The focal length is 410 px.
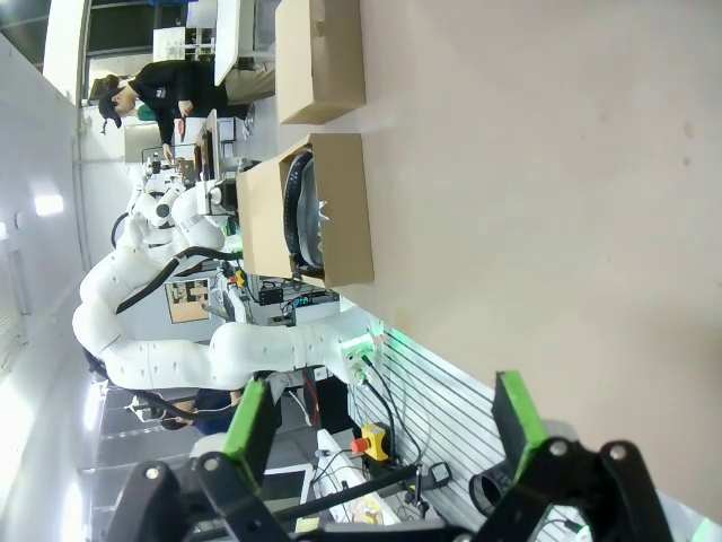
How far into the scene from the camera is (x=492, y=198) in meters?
0.403

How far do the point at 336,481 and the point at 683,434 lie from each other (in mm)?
986

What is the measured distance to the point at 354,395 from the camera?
1.147 meters

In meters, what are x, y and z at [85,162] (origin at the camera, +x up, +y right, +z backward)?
(1.566, -3.731, -4.468)

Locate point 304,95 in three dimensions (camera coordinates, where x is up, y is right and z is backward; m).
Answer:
(0.288, -0.091, -0.596)

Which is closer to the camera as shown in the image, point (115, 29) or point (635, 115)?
point (635, 115)

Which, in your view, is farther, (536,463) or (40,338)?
(40,338)

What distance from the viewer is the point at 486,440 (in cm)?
66.2

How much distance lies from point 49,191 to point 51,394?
2.095 meters

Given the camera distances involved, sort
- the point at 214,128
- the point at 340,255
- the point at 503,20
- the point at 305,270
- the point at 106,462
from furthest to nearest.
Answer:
the point at 106,462
the point at 214,128
the point at 305,270
the point at 340,255
the point at 503,20

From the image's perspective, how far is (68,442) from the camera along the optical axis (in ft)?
9.268

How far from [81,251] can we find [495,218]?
562.4cm

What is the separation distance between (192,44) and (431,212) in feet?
16.111

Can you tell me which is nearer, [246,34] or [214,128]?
[246,34]

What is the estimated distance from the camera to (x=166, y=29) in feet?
10.960

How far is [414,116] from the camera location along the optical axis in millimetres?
498

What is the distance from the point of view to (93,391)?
12.840 feet

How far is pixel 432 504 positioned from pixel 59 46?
5.753 m

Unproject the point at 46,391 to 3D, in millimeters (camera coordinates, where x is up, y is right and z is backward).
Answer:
(-968, -2697, -2661)

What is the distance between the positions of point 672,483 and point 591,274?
0.656 feet

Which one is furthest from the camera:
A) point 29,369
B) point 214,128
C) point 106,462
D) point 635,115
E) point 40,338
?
point 106,462

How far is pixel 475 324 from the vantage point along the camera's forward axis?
45.8 cm

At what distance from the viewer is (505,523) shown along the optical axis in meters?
0.074
